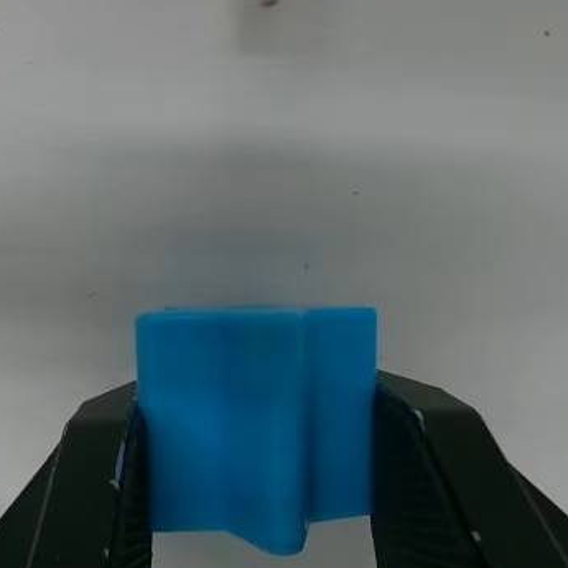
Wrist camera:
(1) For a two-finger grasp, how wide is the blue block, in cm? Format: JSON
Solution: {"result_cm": 2.9}
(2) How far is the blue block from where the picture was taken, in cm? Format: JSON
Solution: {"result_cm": 7.9}
